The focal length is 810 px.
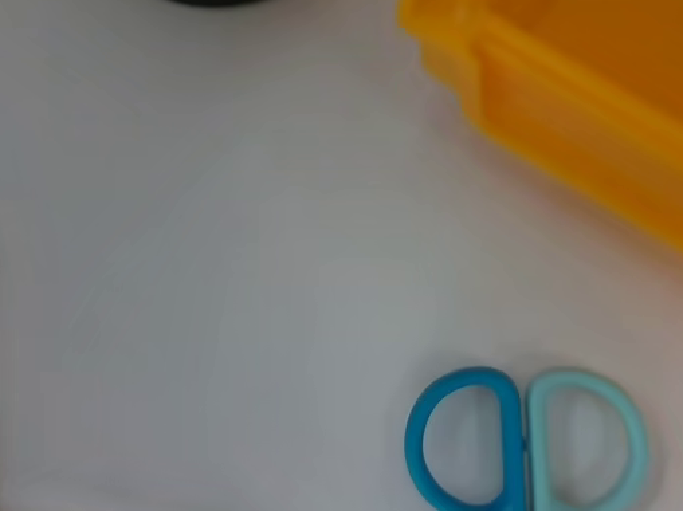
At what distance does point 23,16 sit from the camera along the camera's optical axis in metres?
0.217

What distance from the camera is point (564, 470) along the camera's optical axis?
0.186 metres

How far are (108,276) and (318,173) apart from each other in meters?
0.059

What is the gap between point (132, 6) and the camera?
214 mm

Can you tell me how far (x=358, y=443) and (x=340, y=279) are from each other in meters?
0.039

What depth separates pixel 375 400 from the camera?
193 mm

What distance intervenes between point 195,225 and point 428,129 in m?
0.063

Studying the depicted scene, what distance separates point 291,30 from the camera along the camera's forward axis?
0.683 feet

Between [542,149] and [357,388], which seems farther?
[357,388]

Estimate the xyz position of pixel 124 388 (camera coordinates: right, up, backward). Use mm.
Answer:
(-54, -33, -200)

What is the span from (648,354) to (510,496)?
45mm

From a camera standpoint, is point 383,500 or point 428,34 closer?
point 428,34

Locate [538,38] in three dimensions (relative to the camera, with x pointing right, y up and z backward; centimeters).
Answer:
(4.7, 5.2, -19.9)

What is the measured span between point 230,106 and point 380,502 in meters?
0.104

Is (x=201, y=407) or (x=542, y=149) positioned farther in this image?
(x=201, y=407)

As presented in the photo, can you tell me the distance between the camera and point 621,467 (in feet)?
0.606

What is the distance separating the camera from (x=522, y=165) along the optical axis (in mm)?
197

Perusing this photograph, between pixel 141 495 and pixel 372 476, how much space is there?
56 millimetres

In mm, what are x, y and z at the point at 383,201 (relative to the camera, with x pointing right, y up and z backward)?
(10, 13, -200)

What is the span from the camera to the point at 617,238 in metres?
0.192

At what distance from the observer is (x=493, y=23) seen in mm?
141
